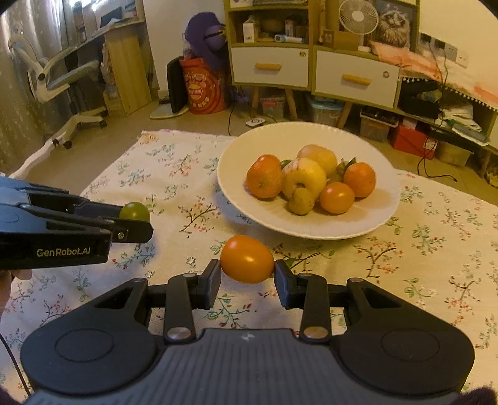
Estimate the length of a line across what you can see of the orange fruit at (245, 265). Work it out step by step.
Physical size: about 2.7 cm
Opposite edges: (240, 282), (254, 239)
Size in the image = sqrt((254 - 240)^2 + (282 - 239)^2) = 45 px
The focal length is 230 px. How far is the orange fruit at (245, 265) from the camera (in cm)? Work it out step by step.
Distance from the camera = focal length * physical size / size in the image = 230 * 2.7 / 45 = 13.8 cm
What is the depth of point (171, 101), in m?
1.172
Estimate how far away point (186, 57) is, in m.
1.073
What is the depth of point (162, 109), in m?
1.385
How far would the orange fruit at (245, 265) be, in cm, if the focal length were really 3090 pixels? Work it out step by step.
Distance from the camera = focal length * physical size / size in the image = 3090 * 2.7 / 45 = 185.4 cm
